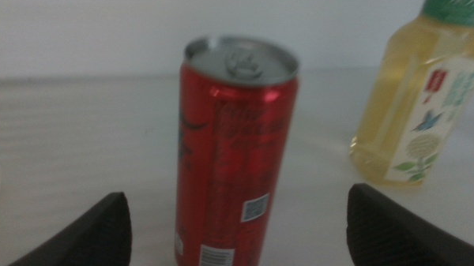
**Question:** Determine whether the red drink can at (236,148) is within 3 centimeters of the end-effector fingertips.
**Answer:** Nope.

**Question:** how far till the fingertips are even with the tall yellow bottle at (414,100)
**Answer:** Roughly 16.5 centimeters.

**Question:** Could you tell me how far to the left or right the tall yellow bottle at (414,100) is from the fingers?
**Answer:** Right 14.0 centimeters.

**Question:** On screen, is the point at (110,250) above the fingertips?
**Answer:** Nope.

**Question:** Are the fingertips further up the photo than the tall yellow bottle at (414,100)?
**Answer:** Nope.

